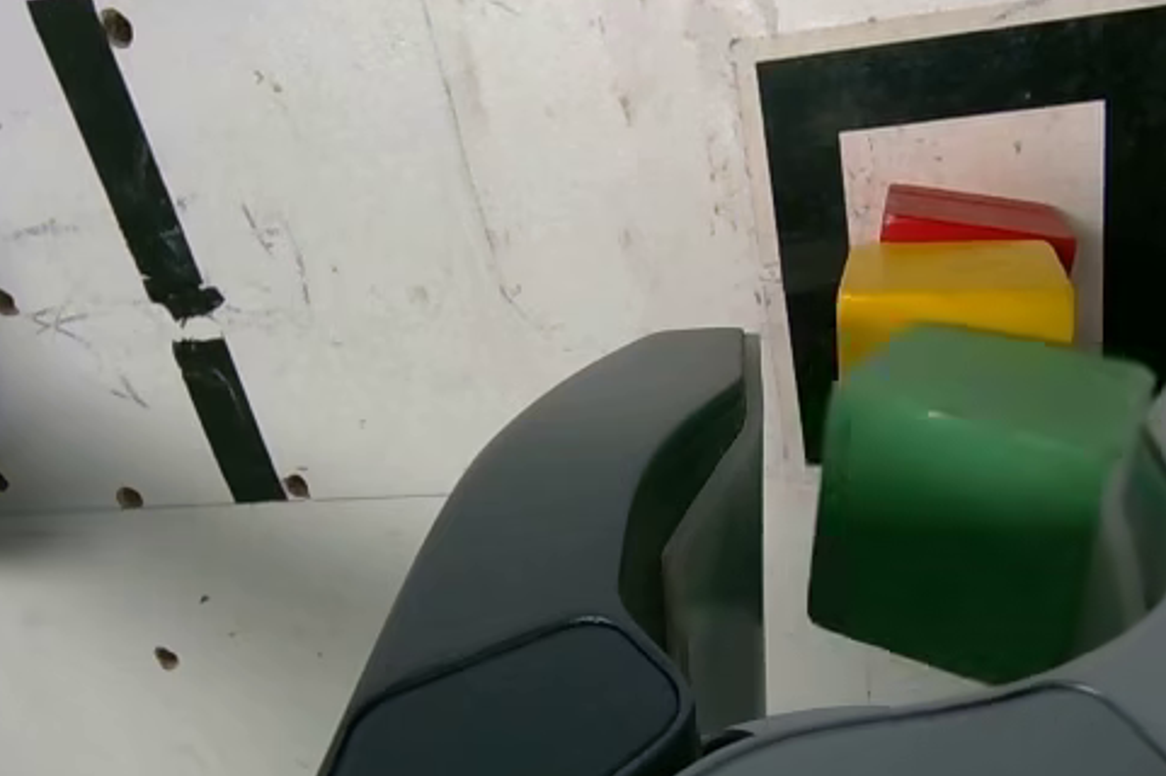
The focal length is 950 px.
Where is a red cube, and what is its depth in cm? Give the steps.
Location: (919, 214)
Edges: (886, 210), (1075, 240)
Size in the image = √((1075 - 886)² + (240 - 210)²) = 191 px
Actual size ≈ 3.9 cm
Distance = focal length × actual size / size in the image = 950 × 3.9 / 191 = 19.4 cm
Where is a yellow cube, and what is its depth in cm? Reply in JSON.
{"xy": [1007, 287], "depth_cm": 16.7}
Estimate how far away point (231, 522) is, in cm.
31.0
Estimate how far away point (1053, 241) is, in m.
0.192
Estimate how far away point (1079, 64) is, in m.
0.205
